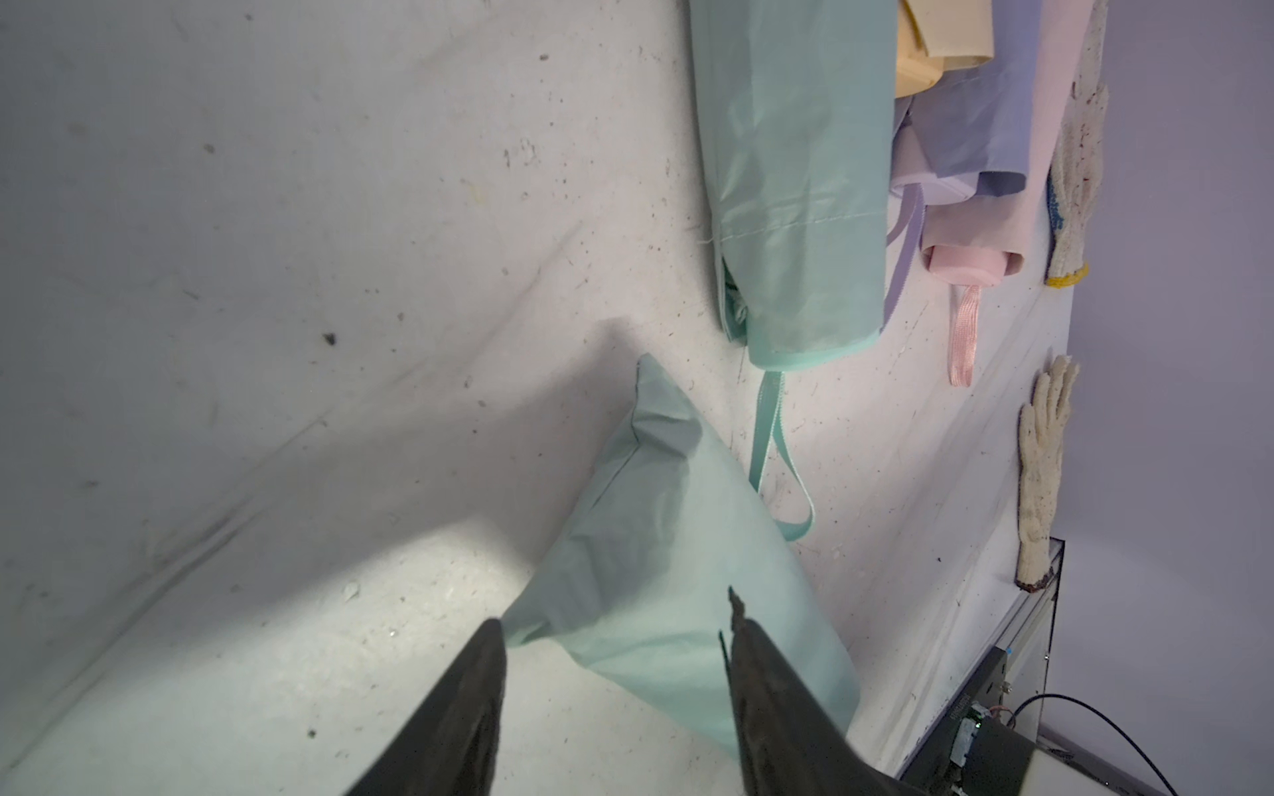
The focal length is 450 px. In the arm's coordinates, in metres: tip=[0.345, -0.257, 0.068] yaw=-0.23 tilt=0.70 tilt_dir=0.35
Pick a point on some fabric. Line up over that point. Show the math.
Fabric: at (793, 64)
Where the gripper would land: (536, 557)
Offset right in the image ≈ 0.062 m
Offset up in the image ≈ 0.131 m
Image right, in the arm's axes = (cos(yaw), sin(yaw)) = (cos(-0.23), sin(-0.23)) = (0.974, -0.228)
Image up, in the arm's axes = (-sin(yaw), cos(yaw)) = (0.228, 0.974)
Move = offset right × image right + offset up × image up = 0.062 × (0.974, -0.228) + 0.131 × (0.228, 0.974) = (0.090, 0.113) m
Goal = tip + move = (0.345, -0.257) + (0.090, 0.113) = (0.435, -0.144) m
Distance to move = √(0.090² + 0.113²) = 0.144 m
Lined up before the move (within 0.02 m)? 0.144 ≥ 0.02, so no
